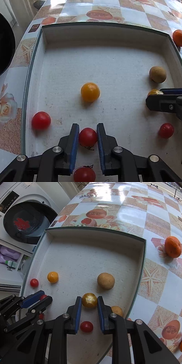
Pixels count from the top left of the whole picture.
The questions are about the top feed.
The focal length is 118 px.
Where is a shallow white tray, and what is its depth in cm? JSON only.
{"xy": [106, 40], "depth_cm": 17.1}
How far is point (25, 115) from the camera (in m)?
0.107
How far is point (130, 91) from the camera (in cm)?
14.6
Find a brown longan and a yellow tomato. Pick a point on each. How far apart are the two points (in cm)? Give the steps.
Brown longan: pixel (157, 74), depth ~ 13.5 cm
Yellow tomato: pixel (90, 92), depth ~ 12.6 cm
Offset in the image plane ~ 9.2 cm
Depth offset = 13.5 - 12.6 = 0.9 cm
Total distance = sqrt(offset in the image plane**2 + depth offset**2) = sqrt(9.2**2 + 0.9**2) = 9.2 cm
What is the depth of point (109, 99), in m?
0.142
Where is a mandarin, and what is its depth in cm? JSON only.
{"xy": [180, 38], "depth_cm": 16.4}
